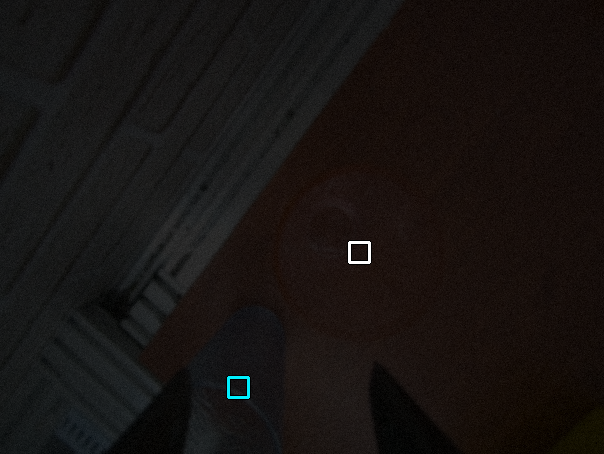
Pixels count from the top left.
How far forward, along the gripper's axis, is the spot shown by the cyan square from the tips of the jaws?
Around 1.3 inches.
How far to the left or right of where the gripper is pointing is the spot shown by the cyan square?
Left 0.9 inches.
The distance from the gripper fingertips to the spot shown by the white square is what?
Around 7.6 inches.
